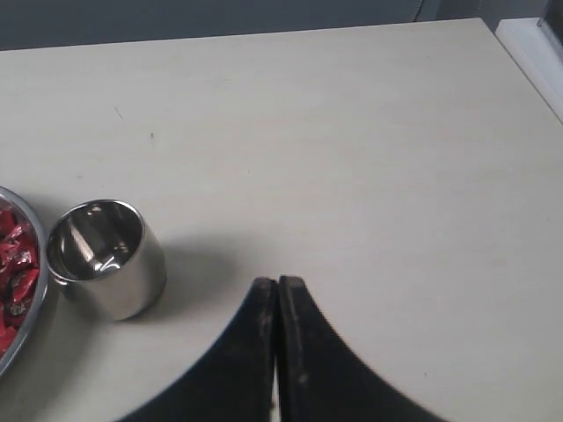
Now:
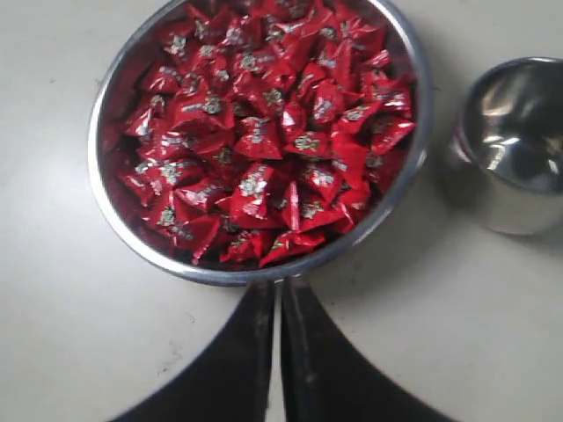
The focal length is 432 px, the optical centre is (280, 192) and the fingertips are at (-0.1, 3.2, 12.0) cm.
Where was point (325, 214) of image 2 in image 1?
out of view
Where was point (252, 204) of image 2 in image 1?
out of view
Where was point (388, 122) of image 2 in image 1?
[22, 275]
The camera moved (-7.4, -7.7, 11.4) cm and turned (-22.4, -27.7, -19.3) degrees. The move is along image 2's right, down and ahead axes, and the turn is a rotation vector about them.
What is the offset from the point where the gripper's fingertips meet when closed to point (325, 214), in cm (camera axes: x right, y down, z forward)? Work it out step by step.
In image 1: out of view, so can't triangulate
Depth by eye ≈ 26.0 cm
Right of the camera = (x − centre x) × depth / focal length = (325 − 280) × 26.0 / 432 = 2.7 cm
Down from the camera = (y − centre y) × depth / focal length = (214 − 192) × 26.0 / 432 = 1.3 cm
From the fingertips = (right, down, depth) − fingertips = (2.7, 1.3, 26.0) − (-0.1, 3.2, 12.0) = (2.8, -1.9, 14.0) cm
If I closed now, would that point be between the fingertips? no
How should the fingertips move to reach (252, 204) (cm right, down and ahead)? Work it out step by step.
In image 1: out of view, so can't triangulate
Depth by eye ≈ 26.5 cm
Right of the camera = (x − centre x) × depth / focal length = (252 − 280) × 26.5 / 432 = -1.7 cm
Down from the camera = (y − centre y) × depth / focal length = (204 − 192) × 26.5 / 432 = 0.7 cm
From the fingertips = (right, down, depth) − fingertips = (-1.7, 0.7, 26.5) − (-0.1, 3.2, 12.0) = (-1.6, -2.5, 14.5) cm
If I closed now, would that point be between the fingertips? no
